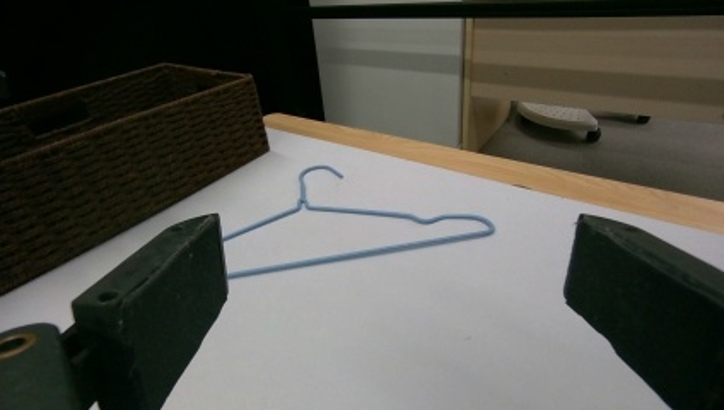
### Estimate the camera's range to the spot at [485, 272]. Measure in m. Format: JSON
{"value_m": 0.331}

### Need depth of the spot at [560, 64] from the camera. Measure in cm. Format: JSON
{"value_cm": 125.9}

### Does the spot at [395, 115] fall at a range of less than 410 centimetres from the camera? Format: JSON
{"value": true}

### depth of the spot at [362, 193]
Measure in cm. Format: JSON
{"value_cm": 46.2}

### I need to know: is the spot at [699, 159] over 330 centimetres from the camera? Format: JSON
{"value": false}

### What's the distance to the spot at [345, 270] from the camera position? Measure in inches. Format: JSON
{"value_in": 13.9}

